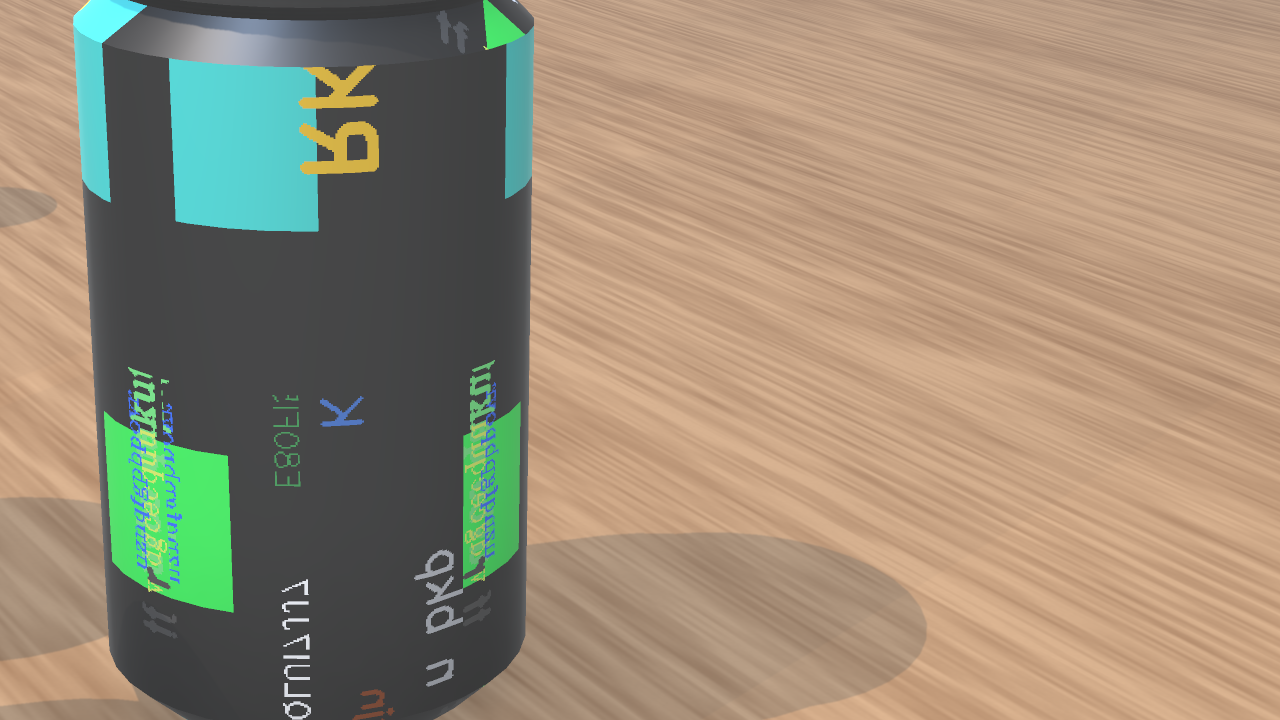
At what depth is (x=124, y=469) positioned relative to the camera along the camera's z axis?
30.7 cm

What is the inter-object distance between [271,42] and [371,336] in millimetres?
41

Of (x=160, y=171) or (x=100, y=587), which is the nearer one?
(x=160, y=171)

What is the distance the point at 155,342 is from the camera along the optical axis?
0.968 ft

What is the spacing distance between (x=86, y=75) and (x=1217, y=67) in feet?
1.812

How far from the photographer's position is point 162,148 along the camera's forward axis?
11.20 inches

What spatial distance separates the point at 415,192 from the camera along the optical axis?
28.8 centimetres

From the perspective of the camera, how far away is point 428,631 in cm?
31.1

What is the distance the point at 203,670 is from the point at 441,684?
0.033 metres

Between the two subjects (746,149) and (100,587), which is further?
(746,149)

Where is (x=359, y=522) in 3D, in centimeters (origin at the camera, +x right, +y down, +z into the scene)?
(-3.8, 2.2, 30.0)

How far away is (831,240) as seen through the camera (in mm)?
559

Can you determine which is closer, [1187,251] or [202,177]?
[202,177]

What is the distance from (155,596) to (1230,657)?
168mm

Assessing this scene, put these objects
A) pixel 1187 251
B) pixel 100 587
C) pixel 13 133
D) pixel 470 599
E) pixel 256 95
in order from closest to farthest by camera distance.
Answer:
pixel 256 95
pixel 470 599
pixel 100 587
pixel 1187 251
pixel 13 133

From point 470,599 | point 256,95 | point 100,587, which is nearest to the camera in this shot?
point 256,95

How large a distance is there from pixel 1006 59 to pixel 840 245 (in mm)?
240

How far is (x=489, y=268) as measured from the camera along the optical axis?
30.1 centimetres

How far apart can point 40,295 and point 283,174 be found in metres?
0.236

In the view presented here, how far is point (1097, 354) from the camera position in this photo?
1.590 feet

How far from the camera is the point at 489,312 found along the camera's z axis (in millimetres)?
303

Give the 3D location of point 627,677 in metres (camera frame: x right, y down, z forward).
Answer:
(-0.002, 0.049, 0.339)

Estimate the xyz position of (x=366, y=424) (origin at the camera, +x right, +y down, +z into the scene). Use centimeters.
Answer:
(-3.7, 0.9, 29.6)
